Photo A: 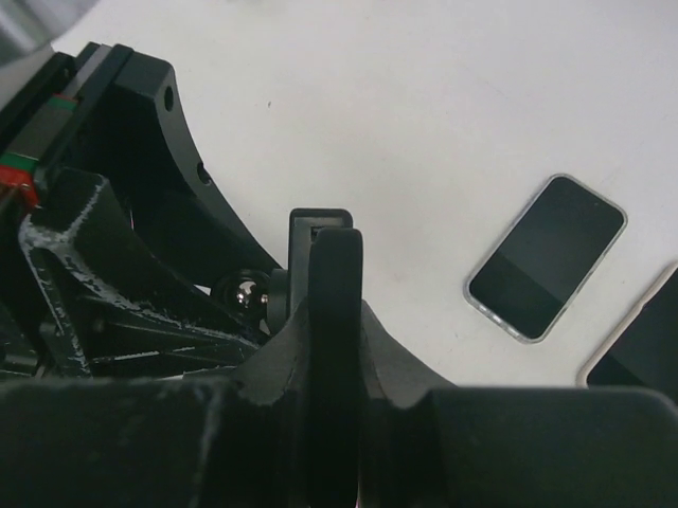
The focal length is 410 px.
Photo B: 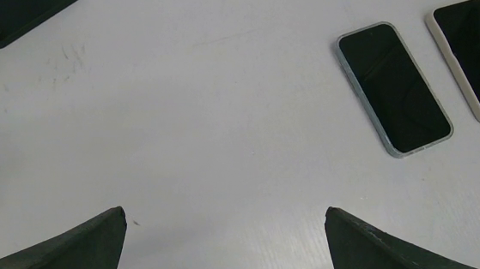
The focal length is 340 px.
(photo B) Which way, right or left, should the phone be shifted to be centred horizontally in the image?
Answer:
left
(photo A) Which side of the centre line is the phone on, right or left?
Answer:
right
